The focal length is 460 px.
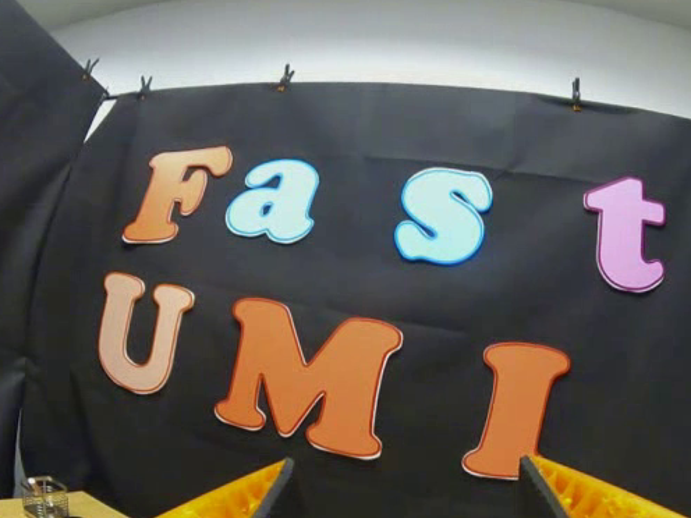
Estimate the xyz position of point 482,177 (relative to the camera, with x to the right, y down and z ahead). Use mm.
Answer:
(282, -195, 888)

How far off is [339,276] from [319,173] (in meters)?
0.283

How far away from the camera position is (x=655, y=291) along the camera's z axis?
2.342 ft

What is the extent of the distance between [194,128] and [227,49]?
3.180 feet

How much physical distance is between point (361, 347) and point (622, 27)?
210.0 centimetres

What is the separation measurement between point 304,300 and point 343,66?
49.92 inches

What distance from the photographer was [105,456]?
2.942 feet

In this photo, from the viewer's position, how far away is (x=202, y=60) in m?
1.784

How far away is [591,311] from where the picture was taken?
741mm

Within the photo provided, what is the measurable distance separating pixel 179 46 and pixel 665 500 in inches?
98.80

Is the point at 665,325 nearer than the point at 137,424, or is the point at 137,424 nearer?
the point at 665,325

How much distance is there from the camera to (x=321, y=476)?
780 millimetres

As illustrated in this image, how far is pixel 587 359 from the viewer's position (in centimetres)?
71.3

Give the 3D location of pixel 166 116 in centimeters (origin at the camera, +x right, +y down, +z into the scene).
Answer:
(-51.2, -44.9, 113.2)

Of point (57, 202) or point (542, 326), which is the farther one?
point (57, 202)

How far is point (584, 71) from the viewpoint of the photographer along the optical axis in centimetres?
156.0

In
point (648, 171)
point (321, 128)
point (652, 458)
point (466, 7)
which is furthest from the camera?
point (466, 7)

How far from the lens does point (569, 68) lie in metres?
1.570

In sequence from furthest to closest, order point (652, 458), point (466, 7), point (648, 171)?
point (466, 7)
point (648, 171)
point (652, 458)

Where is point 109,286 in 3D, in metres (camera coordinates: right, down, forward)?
(-0.593, 0.072, 1.010)

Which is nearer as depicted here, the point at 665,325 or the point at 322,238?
the point at 665,325

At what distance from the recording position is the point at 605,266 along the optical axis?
2.484 feet

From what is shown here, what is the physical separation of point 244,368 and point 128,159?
2.348ft
